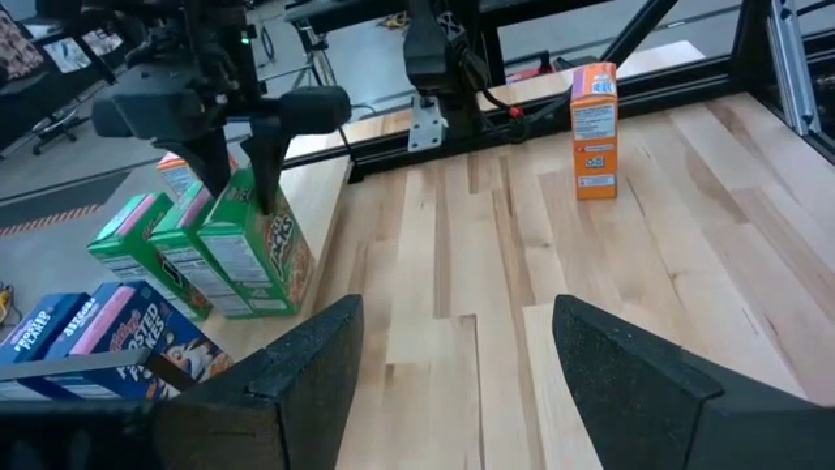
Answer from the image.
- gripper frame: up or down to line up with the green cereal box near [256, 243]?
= down
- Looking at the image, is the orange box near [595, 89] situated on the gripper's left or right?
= right
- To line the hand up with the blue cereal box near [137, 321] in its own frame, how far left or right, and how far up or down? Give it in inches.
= left: 8.5 and down: 4.1
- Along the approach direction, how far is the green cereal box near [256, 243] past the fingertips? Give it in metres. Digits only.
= 0.235
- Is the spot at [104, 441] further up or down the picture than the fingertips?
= down
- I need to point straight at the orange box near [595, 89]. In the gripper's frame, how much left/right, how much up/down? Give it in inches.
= right: 6.1 and up: 2.1
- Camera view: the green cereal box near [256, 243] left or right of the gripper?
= left
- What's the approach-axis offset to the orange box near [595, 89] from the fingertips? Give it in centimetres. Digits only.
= 32.9
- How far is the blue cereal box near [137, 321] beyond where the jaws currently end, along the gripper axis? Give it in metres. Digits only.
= 0.166
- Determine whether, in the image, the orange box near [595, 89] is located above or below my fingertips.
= above
